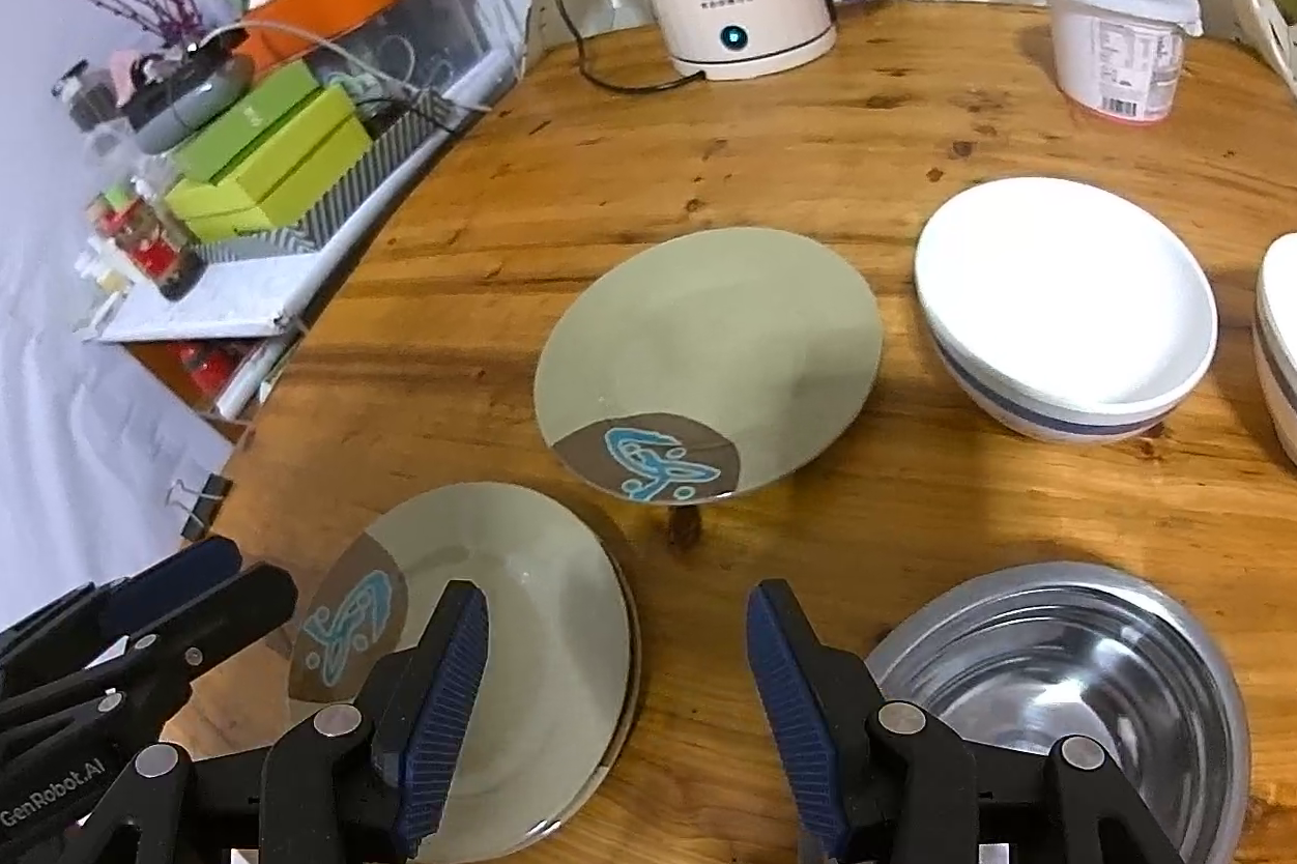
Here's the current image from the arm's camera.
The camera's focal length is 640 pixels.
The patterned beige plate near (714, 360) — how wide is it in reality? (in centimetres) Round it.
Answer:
The patterned beige plate near (714, 360) is roughly 15 cm across.
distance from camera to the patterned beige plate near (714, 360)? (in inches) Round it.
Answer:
The patterned beige plate near (714, 360) lies at roughly 11 in from the camera.
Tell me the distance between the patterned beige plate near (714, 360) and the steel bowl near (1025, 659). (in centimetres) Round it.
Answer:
Taking depth into account, the patterned beige plate near (714, 360) and the steel bowl near (1025, 659) are 17 cm apart.
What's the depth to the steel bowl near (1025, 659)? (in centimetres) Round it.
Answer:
The distance between the lens and the steel bowl near (1025, 659) is 15 cm.
